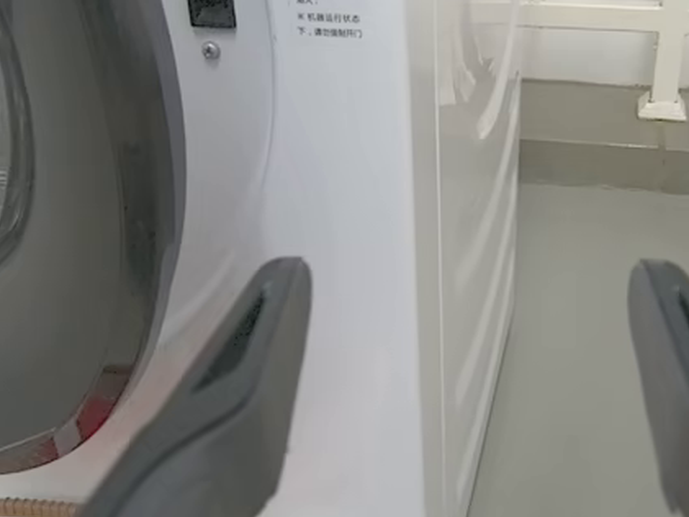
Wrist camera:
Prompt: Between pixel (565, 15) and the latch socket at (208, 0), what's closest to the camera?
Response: latch socket at (208, 0)

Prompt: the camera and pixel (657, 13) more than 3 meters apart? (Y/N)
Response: N

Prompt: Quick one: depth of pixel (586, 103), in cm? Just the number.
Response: 125.6

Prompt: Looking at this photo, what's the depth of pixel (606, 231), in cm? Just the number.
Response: 106.1

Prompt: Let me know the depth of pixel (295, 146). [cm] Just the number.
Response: 37.9

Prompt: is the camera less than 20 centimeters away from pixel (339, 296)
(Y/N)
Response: N

